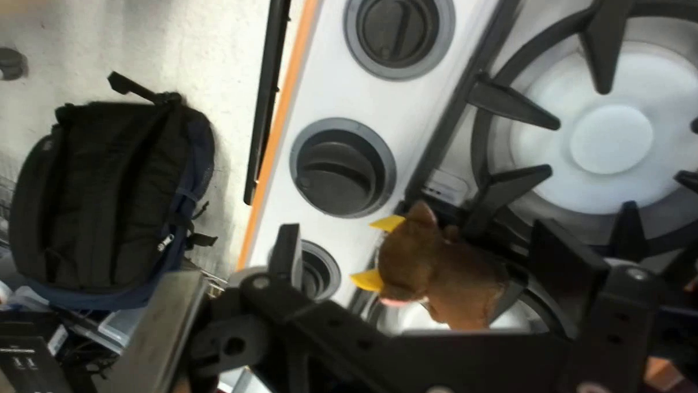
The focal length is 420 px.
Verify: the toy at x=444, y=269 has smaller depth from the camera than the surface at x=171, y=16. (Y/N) Y.
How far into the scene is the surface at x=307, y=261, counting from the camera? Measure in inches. 9.9 in.
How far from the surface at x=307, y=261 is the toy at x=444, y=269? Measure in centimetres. 9.1 cm.
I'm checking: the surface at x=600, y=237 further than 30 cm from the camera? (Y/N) N.
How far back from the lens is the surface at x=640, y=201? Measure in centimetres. 18.6 cm.
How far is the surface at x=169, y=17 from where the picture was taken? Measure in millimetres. 771 mm.
